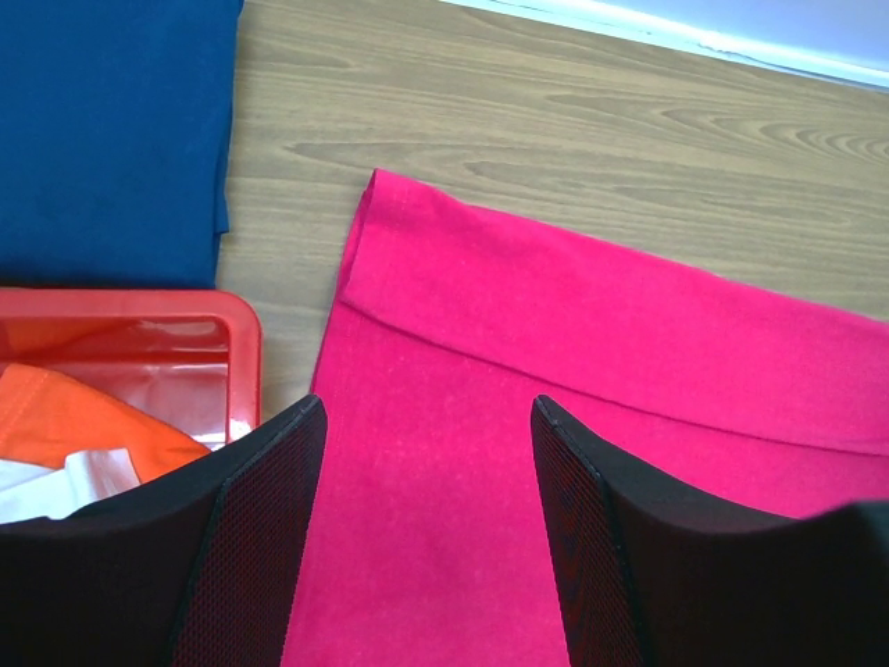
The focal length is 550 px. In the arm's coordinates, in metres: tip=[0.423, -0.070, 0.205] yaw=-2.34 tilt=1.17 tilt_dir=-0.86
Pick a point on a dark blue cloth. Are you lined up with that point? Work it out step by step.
Dark blue cloth: at (115, 86)
Spot straight below the gripper: (372, 457)
Offset right in the image ~ -0.161 m
Offset up in the image ~ 0.206 m
Image right, in the arm's axes = (cos(yaw), sin(yaw)) = (cos(-2.34), sin(-2.34)) = (-0.696, -0.718)
Image up, in the arm's axes = (-sin(yaw), cos(yaw)) = (0.718, -0.696)
Move = offset right * image right + offset up * image up = -0.161 * (-0.696, -0.718) + 0.206 * (0.718, -0.696) = (0.260, -0.028) m
Goal = tip + move = (0.423, -0.070) + (0.260, -0.028) = (0.683, -0.098) m
Length of the move = sqrt(0.260**2 + (-0.028)**2) = 0.262 m
Lined up (within 0.02 m)? 0.262 >= 0.02, so no
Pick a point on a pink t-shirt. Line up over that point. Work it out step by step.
Pink t-shirt: at (470, 311)
Spot straight below the gripper: (372, 457)
Offset right in the image ~ 0.058 m
Offset up in the image ~ 0.092 m
Image right, in the arm's axes = (cos(yaw), sin(yaw)) = (cos(-2.34), sin(-2.34)) = (-0.696, -0.718)
Image up, in the arm's axes = (-sin(yaw), cos(yaw)) = (0.718, -0.696)
Move = offset right * image right + offset up * image up = 0.058 * (-0.696, -0.718) + 0.092 * (0.718, -0.696) = (0.026, -0.106) m
Goal = tip + move = (0.423, -0.070) + (0.026, -0.106) = (0.449, -0.176) m
Length of the move = sqrt(0.026**2 + (-0.106)**2) = 0.109 m
Lined up before the move (within 0.02 m)? 0.109 >= 0.02, so no
